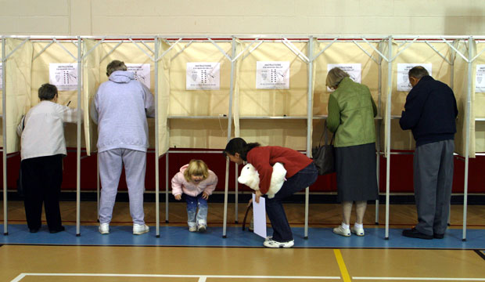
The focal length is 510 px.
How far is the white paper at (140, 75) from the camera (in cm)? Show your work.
Edges: (148, 63), (148, 88)
True size ≈ 24.0 cm
Apparent size = 88 - 63 = 25 px
Distance = focal length × true size / apparent size = 510 × 24.0 / 25 = 489.6 cm
